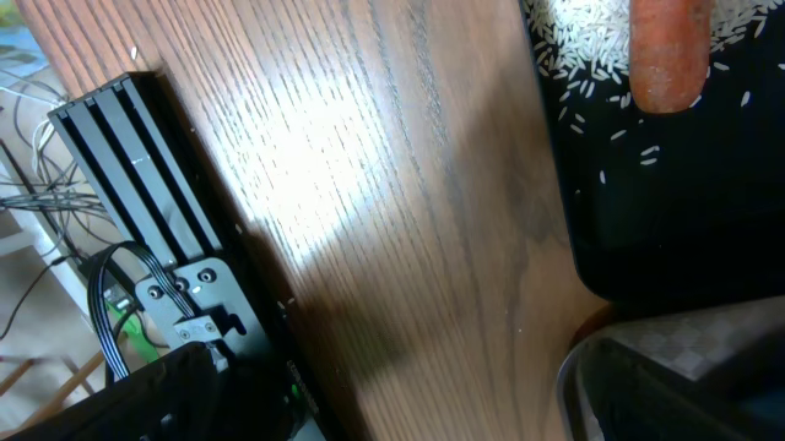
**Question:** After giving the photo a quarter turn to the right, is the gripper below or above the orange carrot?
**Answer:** Above

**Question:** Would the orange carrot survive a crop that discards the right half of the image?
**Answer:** No

